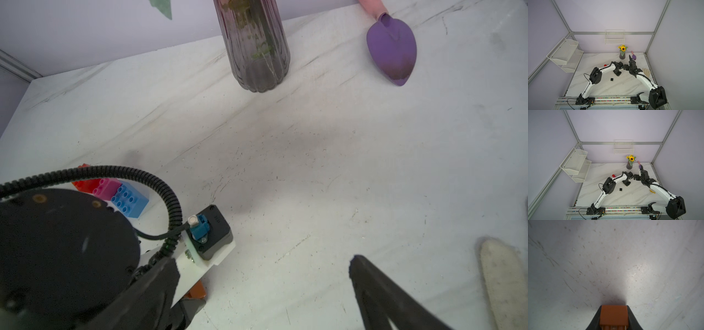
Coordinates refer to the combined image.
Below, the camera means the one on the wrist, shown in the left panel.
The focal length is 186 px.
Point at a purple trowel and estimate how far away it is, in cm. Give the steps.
Pixel: (391, 54)
Edge pixels: (367, 45), (413, 36)
Size in pixels = √((413 − 367)² + (45 − 36)²) = 47 px
True size ≈ 7.0 cm
Depth = focal length × true size / size in pixels = 186 × 7.0 / 47 = 27.7 cm
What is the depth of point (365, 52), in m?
0.31
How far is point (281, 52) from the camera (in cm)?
28.2
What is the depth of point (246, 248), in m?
0.25
